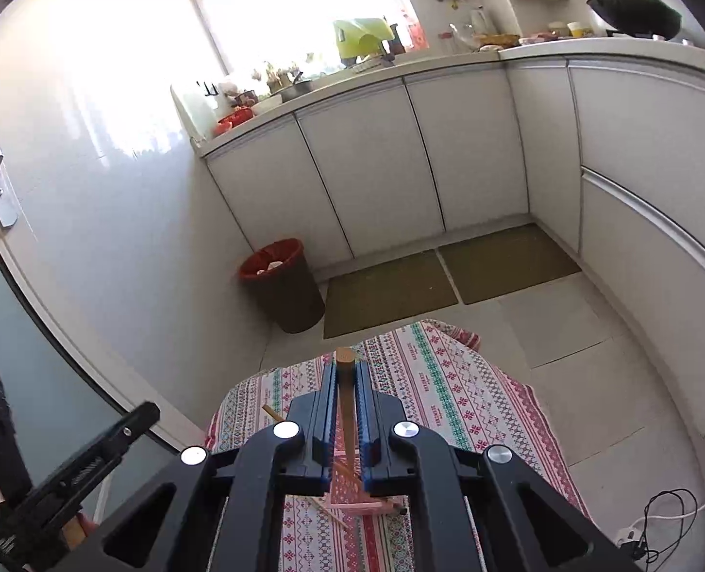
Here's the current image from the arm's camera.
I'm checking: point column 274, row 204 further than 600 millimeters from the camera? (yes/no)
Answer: yes
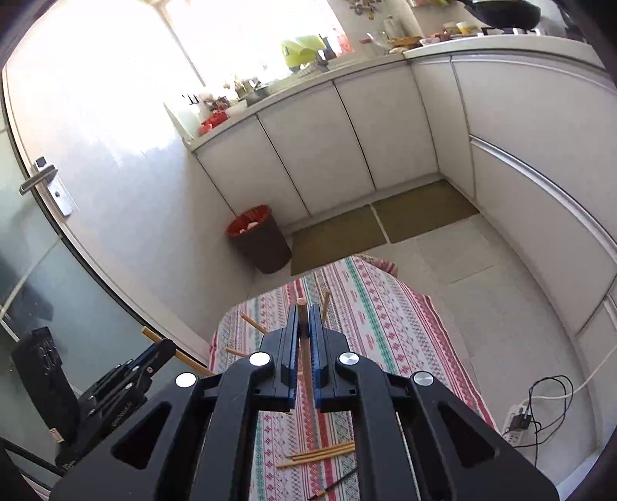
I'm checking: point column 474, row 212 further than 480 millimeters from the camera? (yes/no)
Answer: yes
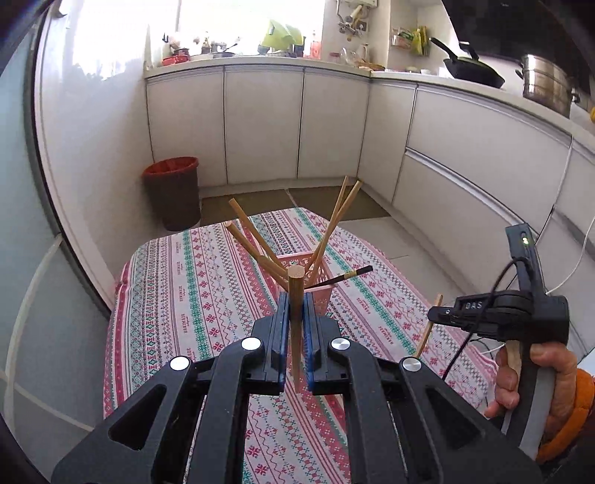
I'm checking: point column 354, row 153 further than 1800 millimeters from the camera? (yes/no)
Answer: no
